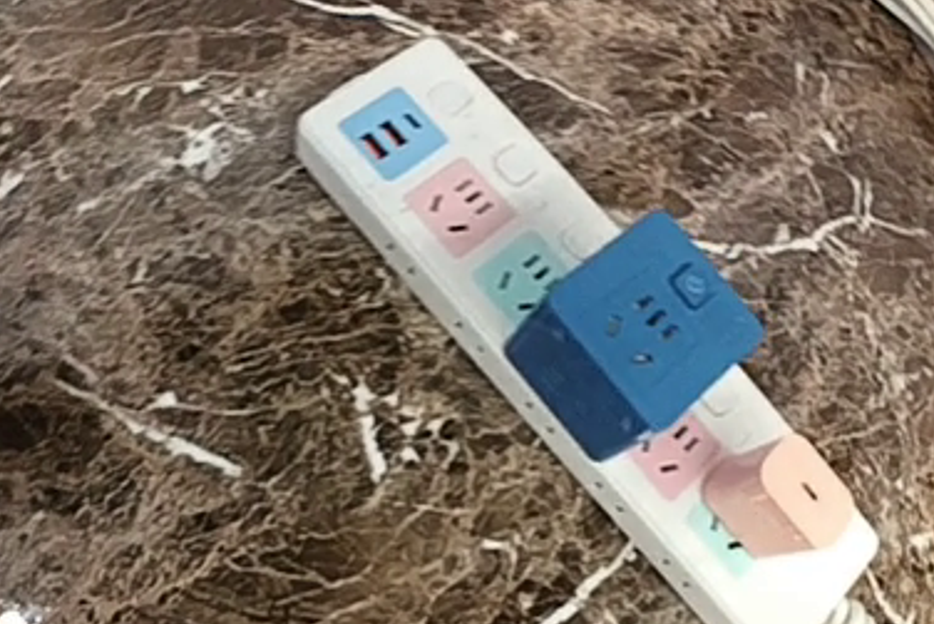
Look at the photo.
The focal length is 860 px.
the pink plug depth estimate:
28.5 cm
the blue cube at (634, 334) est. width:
7.8 cm
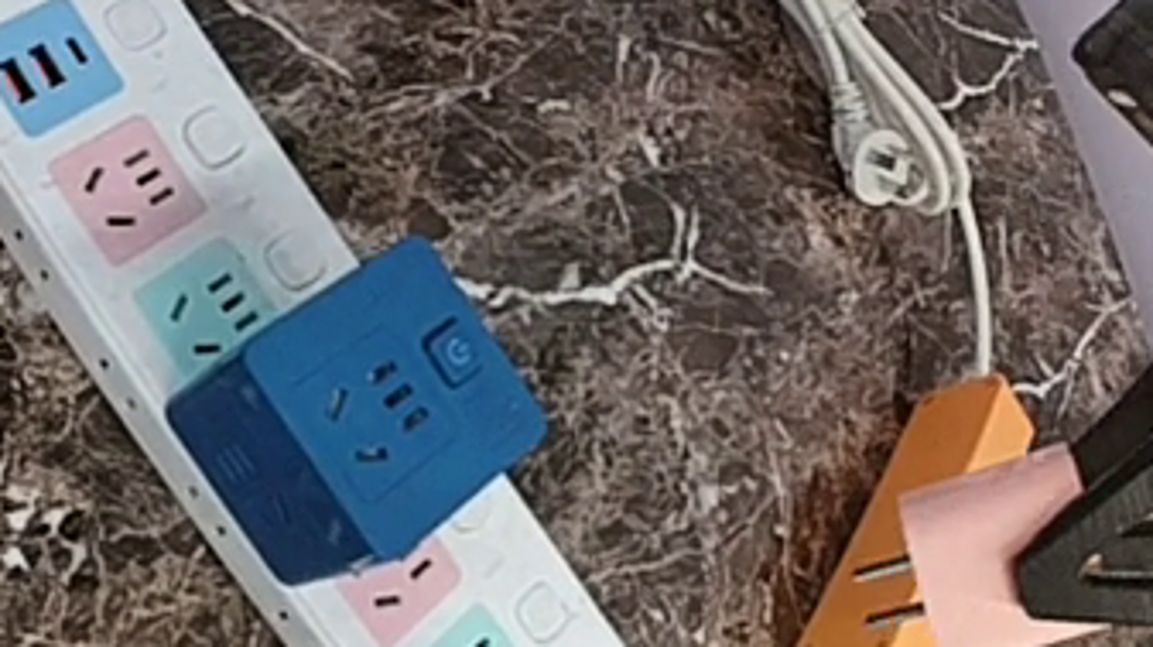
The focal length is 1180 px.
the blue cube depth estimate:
26.3 cm
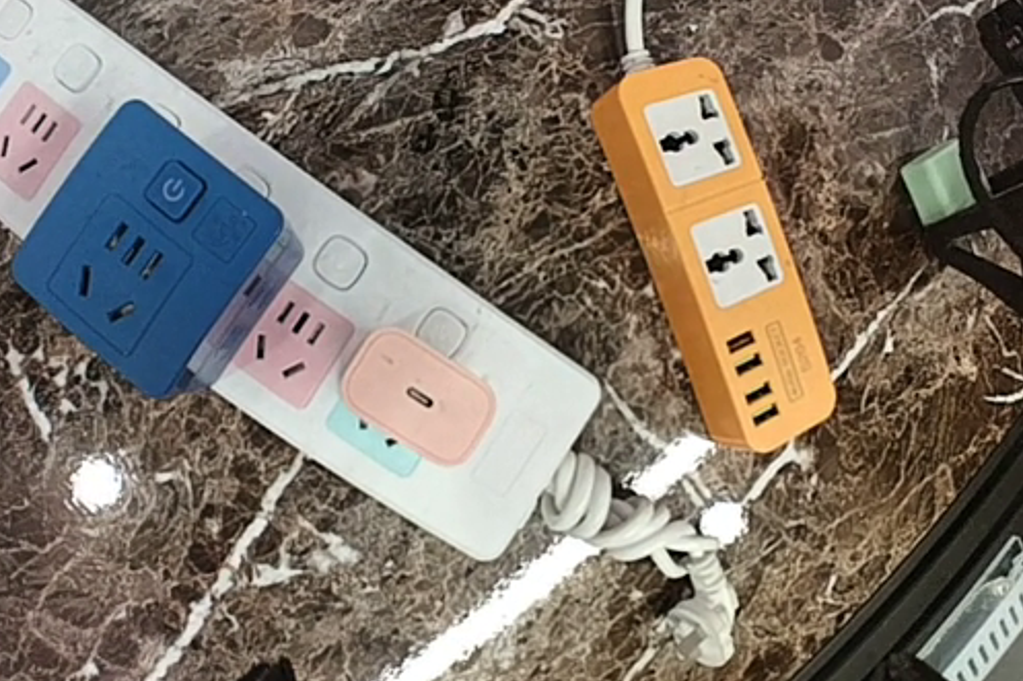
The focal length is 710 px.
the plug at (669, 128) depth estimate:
26.2 cm
